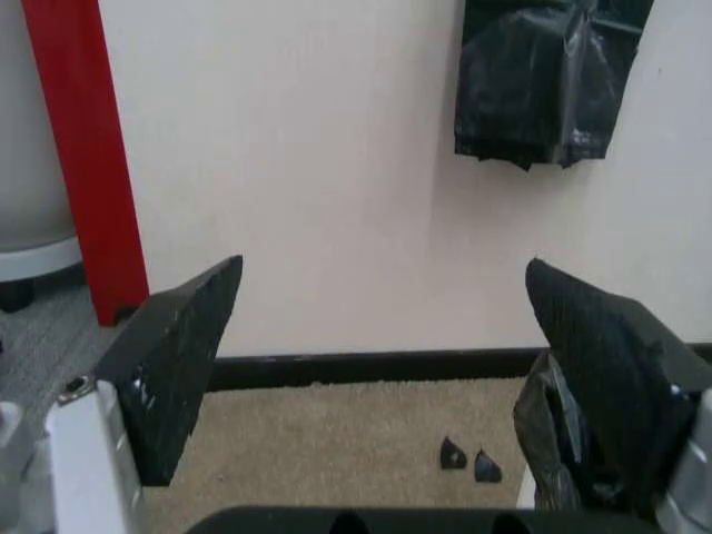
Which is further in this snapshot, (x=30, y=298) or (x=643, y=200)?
(x=30, y=298)

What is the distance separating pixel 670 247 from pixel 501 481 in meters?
0.46

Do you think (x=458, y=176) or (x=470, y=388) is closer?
(x=458, y=176)

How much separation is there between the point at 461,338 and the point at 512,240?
0.548 ft

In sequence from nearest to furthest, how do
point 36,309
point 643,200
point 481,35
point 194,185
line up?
point 481,35 < point 194,185 < point 643,200 < point 36,309

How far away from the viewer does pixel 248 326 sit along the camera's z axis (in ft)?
2.02

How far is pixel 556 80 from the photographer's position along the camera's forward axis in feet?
1.36

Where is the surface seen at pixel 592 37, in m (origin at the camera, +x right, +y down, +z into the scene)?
(0.310, -0.228, 0.466)

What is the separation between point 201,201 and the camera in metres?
0.53

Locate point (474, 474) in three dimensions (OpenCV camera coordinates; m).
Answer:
(0.190, 0.243, 0.569)

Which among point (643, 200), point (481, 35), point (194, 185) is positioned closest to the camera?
point (481, 35)

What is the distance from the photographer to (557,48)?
407 millimetres

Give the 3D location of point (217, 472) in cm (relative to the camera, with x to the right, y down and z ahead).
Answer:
(-20.6, 22.7, 53.5)

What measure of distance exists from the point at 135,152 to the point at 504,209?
0.56 meters

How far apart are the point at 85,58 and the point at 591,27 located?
727 mm

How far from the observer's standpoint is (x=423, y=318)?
25.89 inches

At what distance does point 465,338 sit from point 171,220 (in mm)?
532

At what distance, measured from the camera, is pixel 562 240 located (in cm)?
62.9

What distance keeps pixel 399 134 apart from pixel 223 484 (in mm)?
463

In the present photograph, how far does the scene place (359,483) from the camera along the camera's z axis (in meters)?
0.54

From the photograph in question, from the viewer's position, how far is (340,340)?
0.65 meters

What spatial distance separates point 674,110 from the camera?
56.4cm

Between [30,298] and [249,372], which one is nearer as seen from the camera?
[249,372]
